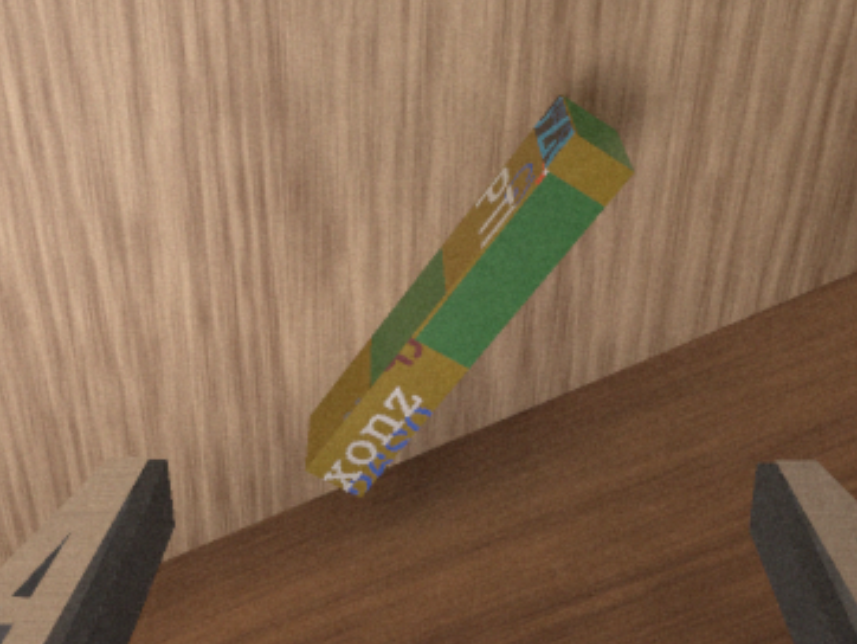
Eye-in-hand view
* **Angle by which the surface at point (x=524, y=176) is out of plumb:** 1°
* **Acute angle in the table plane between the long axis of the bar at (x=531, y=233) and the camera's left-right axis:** 56°
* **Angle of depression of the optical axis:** 57°
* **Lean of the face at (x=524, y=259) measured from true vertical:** 90°
